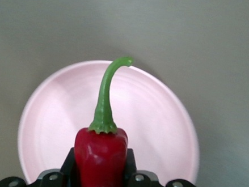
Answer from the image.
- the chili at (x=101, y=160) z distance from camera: 122 mm.
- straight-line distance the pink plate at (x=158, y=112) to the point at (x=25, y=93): 168 mm.
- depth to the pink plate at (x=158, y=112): 248 mm.
